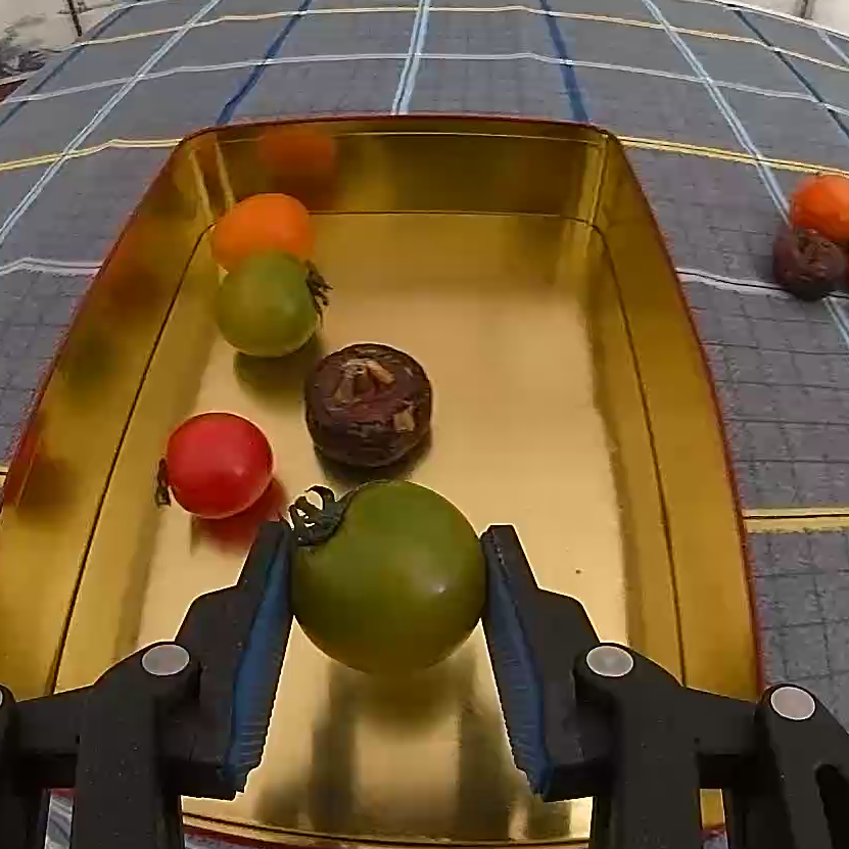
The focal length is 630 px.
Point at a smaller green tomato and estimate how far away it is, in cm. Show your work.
Pixel: (266, 304)
Endpoints: (259, 356), (278, 251)
Apparent size = sqrt((278 - 259)**2 + (356 - 251)**2) = 107 px
Physical size ~ 3.5 cm
Depth = focal length * physical size / apparent size = 630 * 3.5 / 107 = 20.6 cm
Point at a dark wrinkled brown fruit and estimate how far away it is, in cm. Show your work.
Pixel: (368, 404)
Endpoints: (304, 413), (431, 413)
Apparent size = 431 - 304 = 127 px
Physical size ~ 3.7 cm
Depth = focal length * physical size / apparent size = 630 * 3.7 / 127 = 18.4 cm
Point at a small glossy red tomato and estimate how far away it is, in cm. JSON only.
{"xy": [218, 465], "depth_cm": 16.5}
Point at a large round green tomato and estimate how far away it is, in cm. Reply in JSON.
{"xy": [386, 577], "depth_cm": 9.8}
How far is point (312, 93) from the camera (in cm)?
35.3
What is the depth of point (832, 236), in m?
0.23
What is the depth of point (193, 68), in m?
0.40
